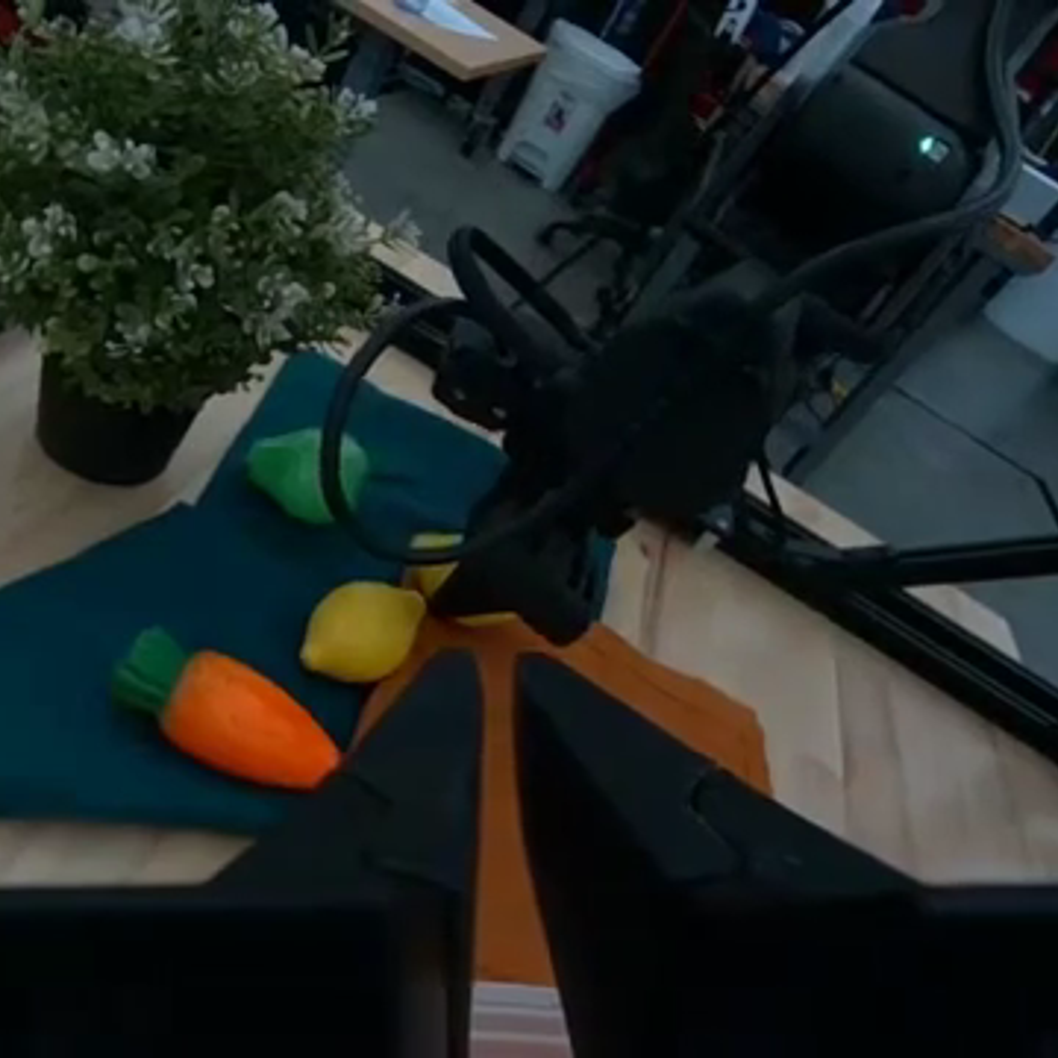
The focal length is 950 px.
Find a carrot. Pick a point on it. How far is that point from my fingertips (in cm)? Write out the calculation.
Where the fingertips would meet: pixel (500, 704), depth ~ 11.0 cm
Carrot: pixel (233, 718), depth ~ 34.4 cm
Forward = object depth - fingertip depth = 34.4 - 11.0 = 23.4 cm
Right of the fingertips ~ -7.5 cm
Down from the fingertips ~ 4.6 cm
Straight-line distance = sqrt(forward**2 + right**2 + down**2) = sqrt(23.4**2 + (-7.5)**2 + 4.6**2) = 25.0 cm
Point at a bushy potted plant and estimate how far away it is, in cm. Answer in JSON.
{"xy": [154, 233], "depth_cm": 33.5}
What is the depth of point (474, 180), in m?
4.071
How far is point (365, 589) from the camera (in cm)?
42.5
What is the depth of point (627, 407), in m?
0.316
